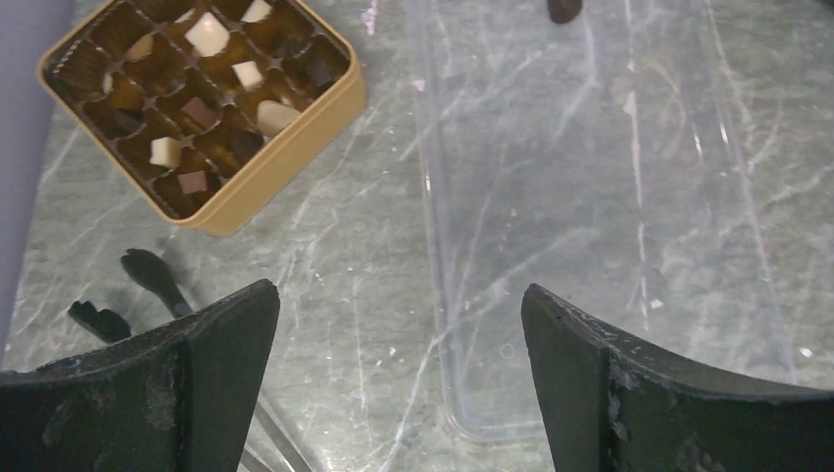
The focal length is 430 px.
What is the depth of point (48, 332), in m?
0.34
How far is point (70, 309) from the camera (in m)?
0.33
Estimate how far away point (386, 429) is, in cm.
31.6
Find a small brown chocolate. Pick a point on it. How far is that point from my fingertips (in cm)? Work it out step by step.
Where the fingertips would meet: pixel (398, 288), depth: about 14.9 cm
Small brown chocolate: pixel (201, 113), depth: about 31.7 cm
Forward = object depth - fingertip depth = 31.7 - 14.9 = 16.8 cm
Right of the fingertips: about -15.5 cm
Down from the fingertips: about -11.1 cm
Total distance = sqrt(forward^2 + right^2 + down^2) = sqrt(16.8^2 + (-15.5)^2 + (-11.1)^2) = 25.4 cm
